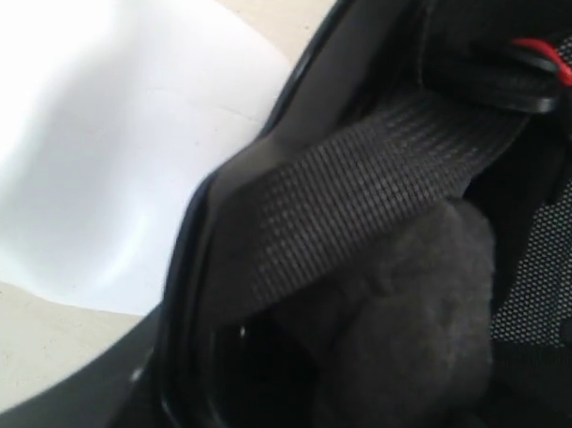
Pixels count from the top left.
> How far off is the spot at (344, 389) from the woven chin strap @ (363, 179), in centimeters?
3.5
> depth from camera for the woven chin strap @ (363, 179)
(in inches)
3.0
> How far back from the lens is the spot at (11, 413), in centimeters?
6.5
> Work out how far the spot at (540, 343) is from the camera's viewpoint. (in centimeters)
17.1
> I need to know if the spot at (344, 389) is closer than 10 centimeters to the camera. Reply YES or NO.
YES
